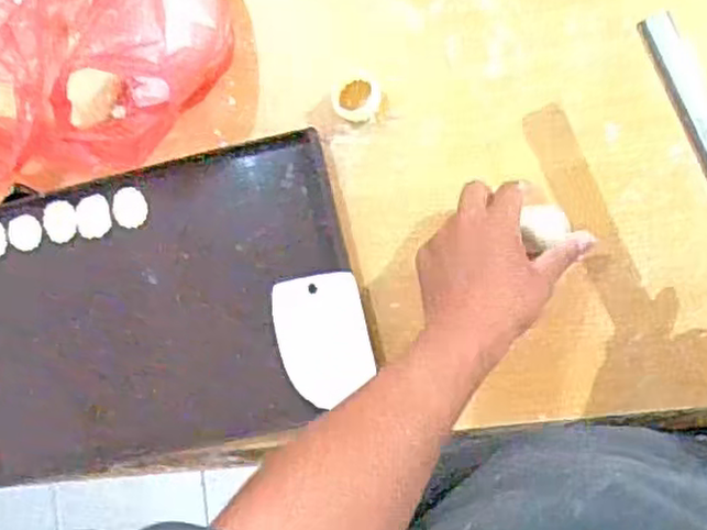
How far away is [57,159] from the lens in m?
0.686

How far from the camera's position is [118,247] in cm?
69.8

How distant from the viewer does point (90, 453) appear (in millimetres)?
712

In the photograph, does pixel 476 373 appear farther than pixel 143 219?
No

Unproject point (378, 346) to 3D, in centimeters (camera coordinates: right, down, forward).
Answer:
(2.1, 6.7, 63.2)

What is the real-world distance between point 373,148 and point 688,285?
0.280 meters

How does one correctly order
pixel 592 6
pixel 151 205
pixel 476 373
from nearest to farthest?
pixel 476 373 < pixel 592 6 < pixel 151 205

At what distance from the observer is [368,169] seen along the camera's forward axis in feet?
2.156

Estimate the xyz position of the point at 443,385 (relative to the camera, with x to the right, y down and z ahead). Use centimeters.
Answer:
(5.7, 7.6, 48.2)

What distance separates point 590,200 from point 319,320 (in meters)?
0.244

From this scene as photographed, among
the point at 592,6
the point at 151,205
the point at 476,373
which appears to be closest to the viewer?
the point at 476,373

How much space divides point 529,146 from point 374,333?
0.655 feet

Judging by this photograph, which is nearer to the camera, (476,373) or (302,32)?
(476,373)

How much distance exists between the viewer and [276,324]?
0.661m

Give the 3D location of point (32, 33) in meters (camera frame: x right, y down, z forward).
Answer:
(-0.268, -0.193, 0.655)

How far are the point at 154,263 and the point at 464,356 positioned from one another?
321 mm

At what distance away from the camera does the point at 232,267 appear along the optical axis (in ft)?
2.220

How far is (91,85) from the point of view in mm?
673

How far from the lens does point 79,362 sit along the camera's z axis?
28.21 inches

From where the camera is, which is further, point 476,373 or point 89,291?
point 89,291

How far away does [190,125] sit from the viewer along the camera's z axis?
67.3cm

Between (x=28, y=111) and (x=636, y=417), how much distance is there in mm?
563

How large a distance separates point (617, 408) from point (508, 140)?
0.235 meters
